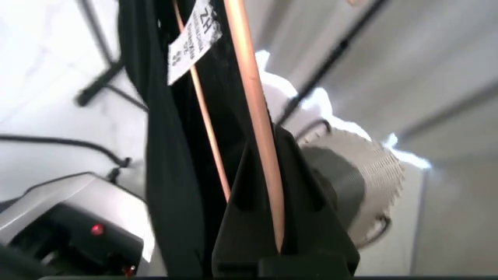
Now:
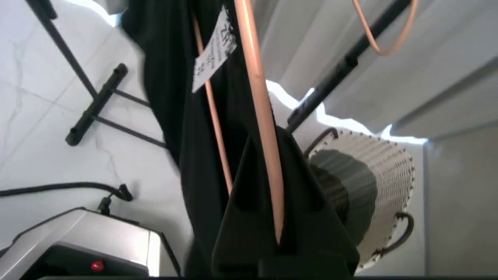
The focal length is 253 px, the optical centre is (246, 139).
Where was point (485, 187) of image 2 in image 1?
[479, 215]
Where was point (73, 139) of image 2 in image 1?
[82, 100]
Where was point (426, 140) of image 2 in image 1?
[427, 160]
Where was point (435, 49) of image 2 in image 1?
[443, 63]
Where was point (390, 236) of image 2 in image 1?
[365, 234]
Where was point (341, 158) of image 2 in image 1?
[334, 158]
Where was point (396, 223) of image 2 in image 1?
[374, 224]
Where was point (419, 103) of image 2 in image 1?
[422, 120]
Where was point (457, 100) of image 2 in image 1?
[461, 122]
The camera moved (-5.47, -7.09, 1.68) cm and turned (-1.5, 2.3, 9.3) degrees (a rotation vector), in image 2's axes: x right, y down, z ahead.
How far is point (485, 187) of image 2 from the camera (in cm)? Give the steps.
Same point in image 1: (479, 215)
Lens distortion: too large to triangulate
Depth ~ 103.3 cm
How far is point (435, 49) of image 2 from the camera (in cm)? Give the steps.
Same point in image 1: (443, 63)
Lens distortion: small
Corrected for the turn = (443, 63) rotated by (1.5, -2.3, -9.3) degrees = (414, 28)
Disparity in x = 414 - 435 = -21 px
Pixels from centre = 414 - 246 = 168 px
Depth = (focal length * move right - pixels from centre * move ahead) / disparity = (253 * (-5.47) - 168 * 1.68) / (-21) = (-1383.91 - 282.24) / (-21) = -1666.15 / (-21) = 79.3 cm
